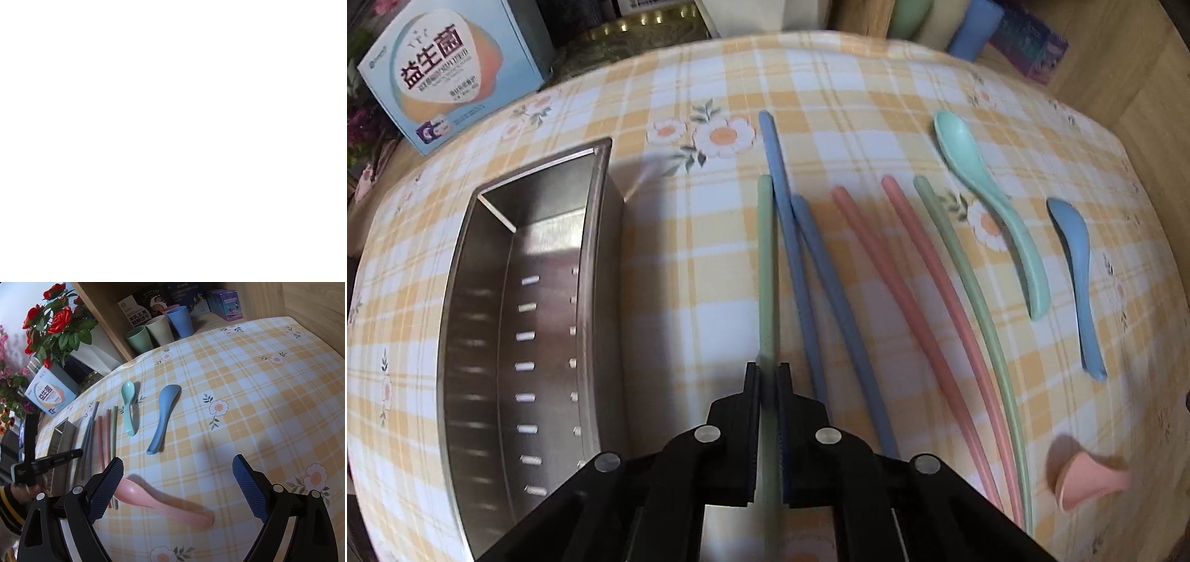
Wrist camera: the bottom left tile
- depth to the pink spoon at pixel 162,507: 163 mm
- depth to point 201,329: 447 mm
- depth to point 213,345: 323 mm
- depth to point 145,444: 242 mm
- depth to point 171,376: 314 mm
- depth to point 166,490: 185 mm
